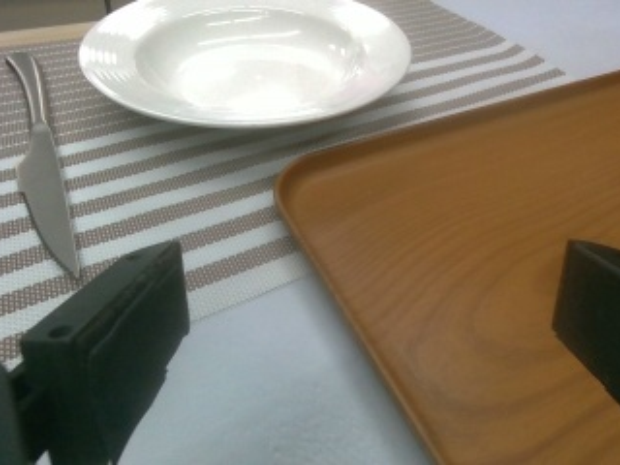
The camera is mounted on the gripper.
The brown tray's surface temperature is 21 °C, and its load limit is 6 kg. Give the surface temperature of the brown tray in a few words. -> It is 21 °C.
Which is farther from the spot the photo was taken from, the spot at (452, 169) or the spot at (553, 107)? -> spot at (553, 107)
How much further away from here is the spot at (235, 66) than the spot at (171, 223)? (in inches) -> 3.9
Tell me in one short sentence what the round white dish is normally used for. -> It is normally used for serving food.
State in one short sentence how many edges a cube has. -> A cube has twelve edges.
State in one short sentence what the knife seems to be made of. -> The knife seems to be made of metal.
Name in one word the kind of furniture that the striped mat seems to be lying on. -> Table
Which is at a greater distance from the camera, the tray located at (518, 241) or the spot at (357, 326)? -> tray located at (518, 241)
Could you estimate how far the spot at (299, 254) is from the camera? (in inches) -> 7.9
